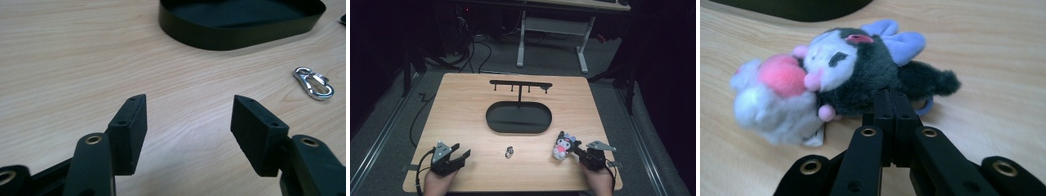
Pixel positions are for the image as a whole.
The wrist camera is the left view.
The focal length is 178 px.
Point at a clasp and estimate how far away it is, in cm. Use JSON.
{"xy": [314, 83], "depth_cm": 19.7}
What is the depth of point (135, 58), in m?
0.207
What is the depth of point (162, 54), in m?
0.216
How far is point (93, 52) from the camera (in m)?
0.207
